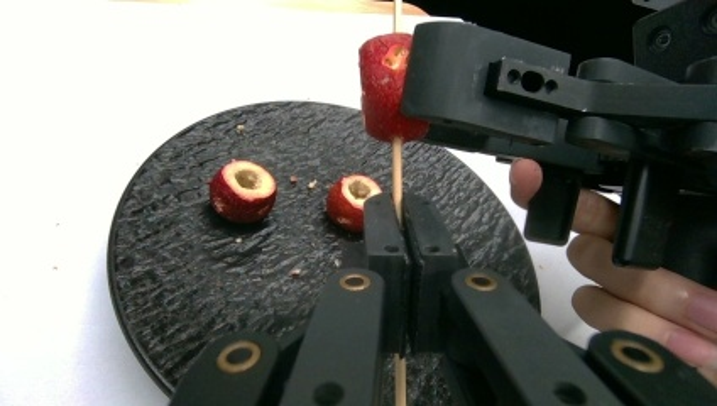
Comparing the red fruit slice at x=242, y=185 with the black plate, the object at greater depth is the red fruit slice.
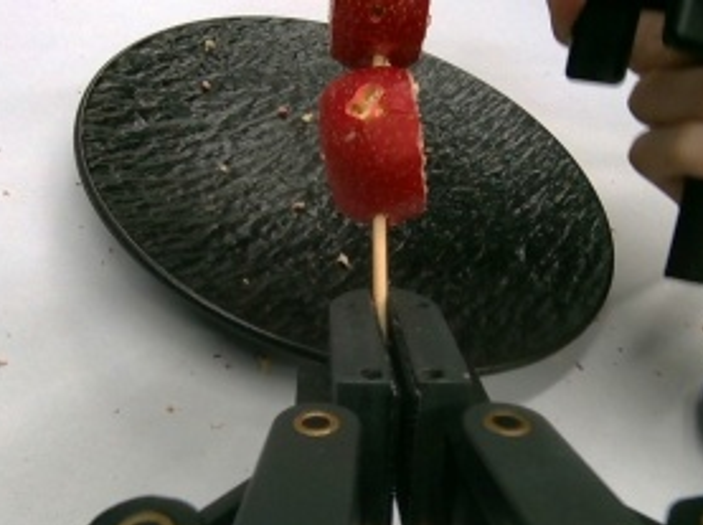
Comparing the red fruit slice at x=369, y=107 with the round black plate, the object at greater depth is the round black plate.
